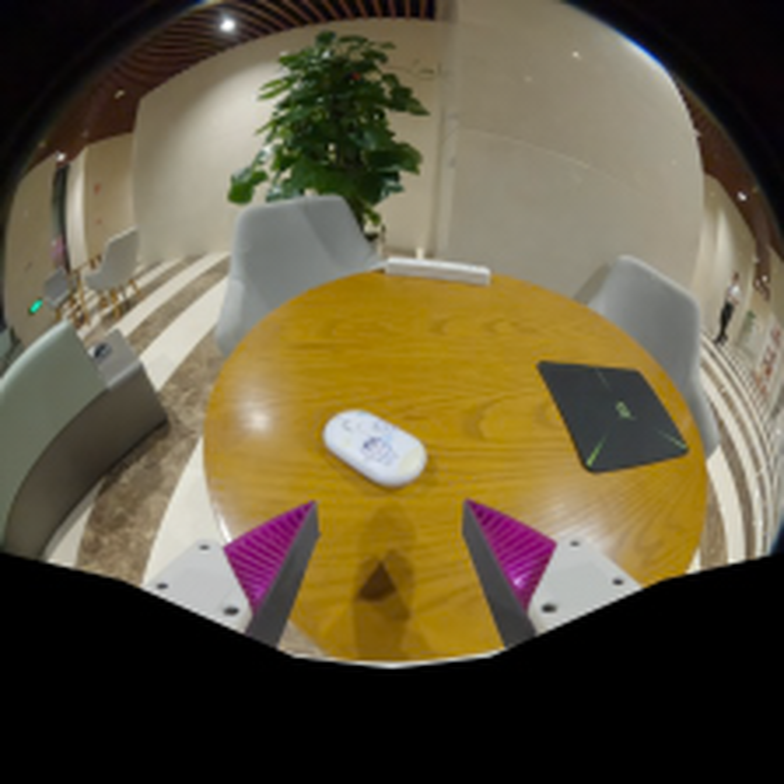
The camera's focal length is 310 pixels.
**Tell me if the white mouse would slide into a 3 cm opening without touching the sides.**
No.

**Which is at a greater distance from the camera, the tall potted plant or the white mouse?**
The tall potted plant.

